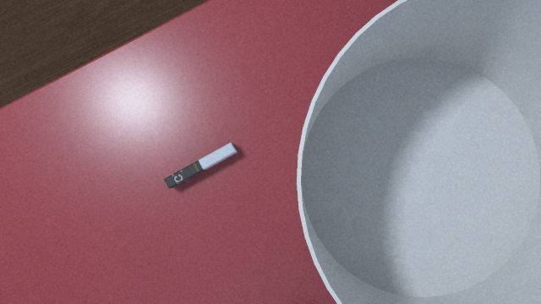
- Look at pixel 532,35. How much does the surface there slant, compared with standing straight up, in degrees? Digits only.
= 4
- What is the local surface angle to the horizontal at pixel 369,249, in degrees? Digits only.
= 0
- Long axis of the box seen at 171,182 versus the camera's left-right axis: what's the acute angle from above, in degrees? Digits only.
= 29
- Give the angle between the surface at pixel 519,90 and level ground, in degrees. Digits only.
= 86
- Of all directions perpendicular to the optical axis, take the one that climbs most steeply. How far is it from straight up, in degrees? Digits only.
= 88
